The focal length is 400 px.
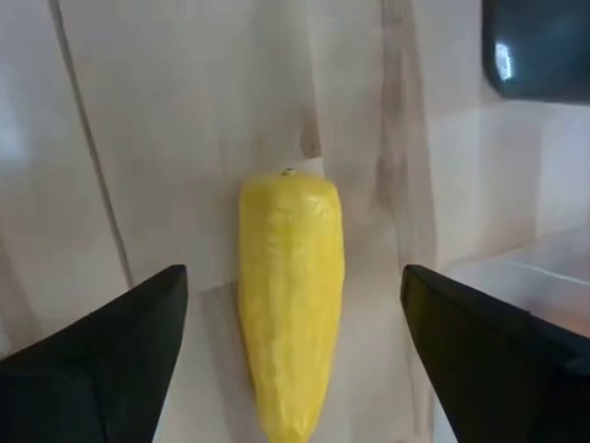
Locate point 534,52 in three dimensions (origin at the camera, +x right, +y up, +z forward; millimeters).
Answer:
(97, 69, 169)

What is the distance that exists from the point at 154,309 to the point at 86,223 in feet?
0.25

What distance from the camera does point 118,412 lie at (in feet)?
0.22

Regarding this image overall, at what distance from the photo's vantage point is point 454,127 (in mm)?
196

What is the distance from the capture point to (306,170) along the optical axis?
0.17m

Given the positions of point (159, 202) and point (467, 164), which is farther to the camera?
point (467, 164)

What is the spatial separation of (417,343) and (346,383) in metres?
0.12

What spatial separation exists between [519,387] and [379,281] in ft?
0.43

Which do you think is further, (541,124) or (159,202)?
(541,124)

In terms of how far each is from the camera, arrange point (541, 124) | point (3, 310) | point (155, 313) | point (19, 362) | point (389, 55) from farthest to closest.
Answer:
point (541, 124) > point (389, 55) > point (3, 310) > point (155, 313) > point (19, 362)

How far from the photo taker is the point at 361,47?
0.543 feet

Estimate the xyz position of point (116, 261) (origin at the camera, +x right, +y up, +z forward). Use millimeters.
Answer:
(-66, -15, 144)

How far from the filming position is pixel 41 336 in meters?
0.14

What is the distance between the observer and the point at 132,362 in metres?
0.07

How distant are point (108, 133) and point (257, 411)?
139mm

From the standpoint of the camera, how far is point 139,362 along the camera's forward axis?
7.4 cm

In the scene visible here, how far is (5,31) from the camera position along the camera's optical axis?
11.4 centimetres
